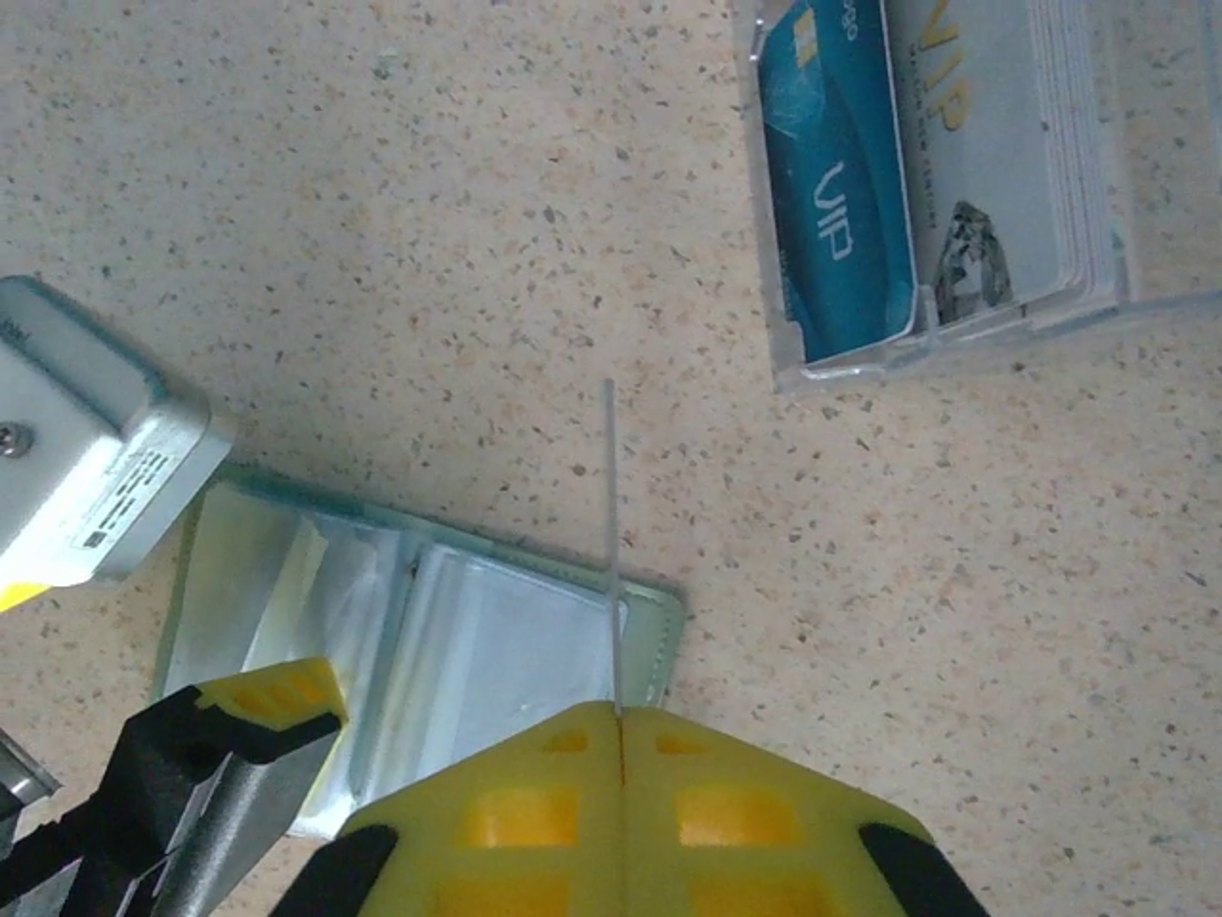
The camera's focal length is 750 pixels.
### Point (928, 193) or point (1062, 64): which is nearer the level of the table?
Point (928, 193) is lower.

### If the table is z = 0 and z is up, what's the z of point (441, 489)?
Its height is 0.0 centimetres.

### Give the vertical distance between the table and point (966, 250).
Its height is 5.7 centimetres.

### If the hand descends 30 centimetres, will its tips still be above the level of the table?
no

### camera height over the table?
It's 20.8 centimetres up.

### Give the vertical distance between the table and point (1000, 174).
It's 6.5 centimetres up.

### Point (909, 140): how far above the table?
Its height is 4.8 centimetres.

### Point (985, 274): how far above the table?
Its height is 6.0 centimetres.

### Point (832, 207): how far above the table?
It's 3.0 centimetres up.

